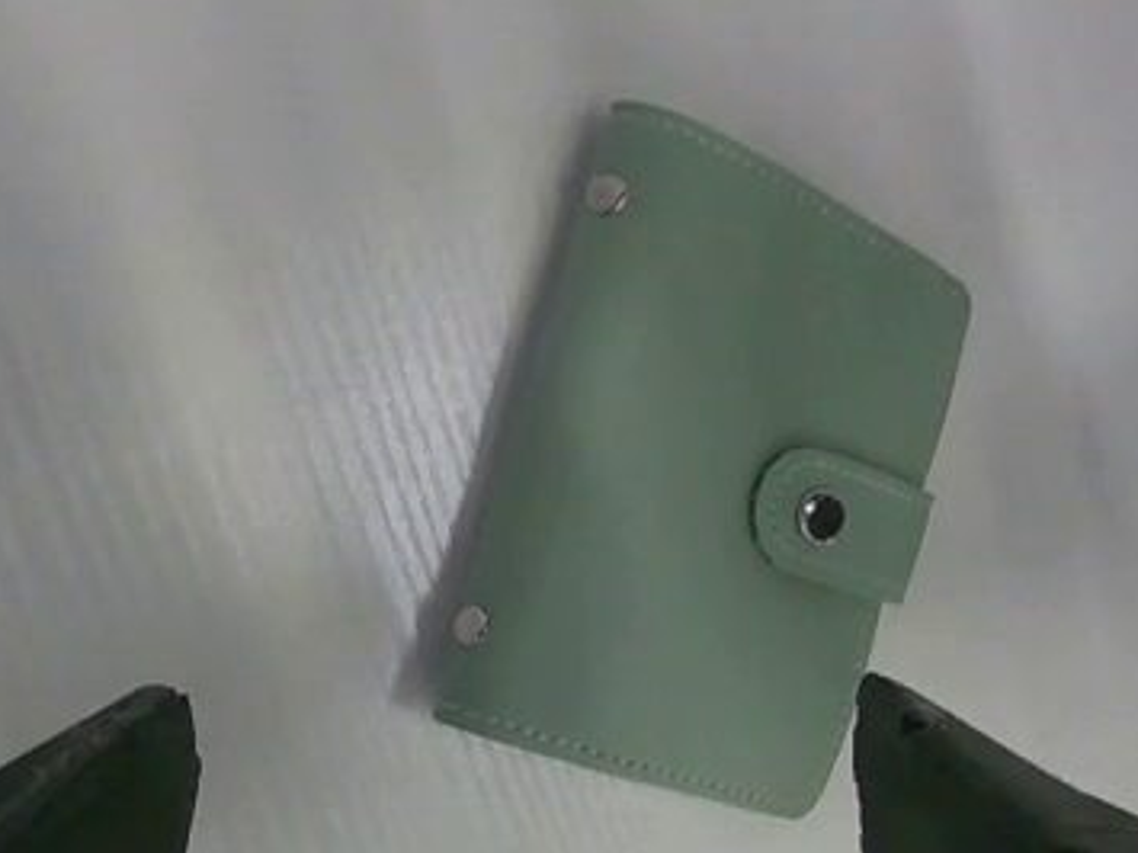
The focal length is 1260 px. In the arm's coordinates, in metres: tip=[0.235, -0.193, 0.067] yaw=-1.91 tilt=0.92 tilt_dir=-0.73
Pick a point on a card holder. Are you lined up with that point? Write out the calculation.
Card holder: pixel (703, 517)
Spot straight below the gripper: (370, 664)
Error right in the image ~ 0.056 m
Error up in the image ~ 0.023 m
Image right, in the arm's axes = (cos(yaw), sin(yaw)) = (cos(-1.91), sin(-1.91)) = (-0.333, -0.943)
Image up, in the arm's axes = (-sin(yaw), cos(yaw)) = (0.943, -0.333)
Move = error right * image right + error up * image up = 0.056 * (-0.333, -0.943) + 0.023 * (0.943, -0.333) = (0.003, -0.060) m
New position = tip + move = (0.235, -0.193) + (0.003, -0.060) = (0.238, -0.253) m
Distance to move = sqrt(0.003**2 + (-0.060)**2) = 0.060 m
Lined up (within 0.02 m)? 0.060 >= 0.02, so no
